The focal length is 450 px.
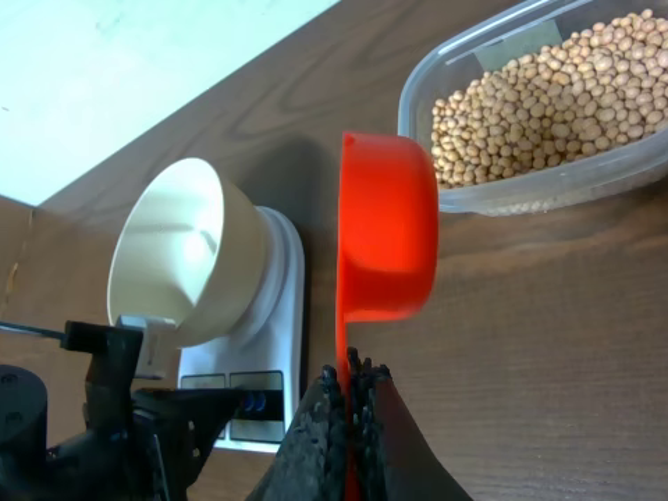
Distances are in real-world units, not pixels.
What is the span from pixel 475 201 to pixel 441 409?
0.138 metres

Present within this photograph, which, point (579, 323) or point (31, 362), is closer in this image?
point (579, 323)

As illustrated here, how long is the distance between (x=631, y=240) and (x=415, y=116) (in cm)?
14.6

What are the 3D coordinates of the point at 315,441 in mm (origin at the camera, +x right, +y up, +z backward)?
(-3, -31, -72)

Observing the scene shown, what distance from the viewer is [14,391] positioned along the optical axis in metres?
0.227

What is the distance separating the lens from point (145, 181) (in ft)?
2.232

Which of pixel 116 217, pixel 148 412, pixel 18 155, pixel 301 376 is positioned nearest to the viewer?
pixel 148 412

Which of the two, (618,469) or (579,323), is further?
(579,323)

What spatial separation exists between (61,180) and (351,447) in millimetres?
995

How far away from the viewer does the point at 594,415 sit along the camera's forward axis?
23.7 centimetres

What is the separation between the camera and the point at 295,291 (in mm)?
379

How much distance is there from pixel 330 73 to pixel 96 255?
0.487 meters

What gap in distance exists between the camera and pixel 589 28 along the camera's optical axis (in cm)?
25.3

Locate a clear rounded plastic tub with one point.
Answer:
(565, 157)

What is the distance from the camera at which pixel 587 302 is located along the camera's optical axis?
0.255m

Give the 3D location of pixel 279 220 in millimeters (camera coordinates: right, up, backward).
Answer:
(-50, 27, -414)

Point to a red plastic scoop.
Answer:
[387, 228]

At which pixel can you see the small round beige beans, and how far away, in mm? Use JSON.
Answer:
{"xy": [551, 96], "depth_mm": 249}

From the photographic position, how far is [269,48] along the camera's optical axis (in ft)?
1.852

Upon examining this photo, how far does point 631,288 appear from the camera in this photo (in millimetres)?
244
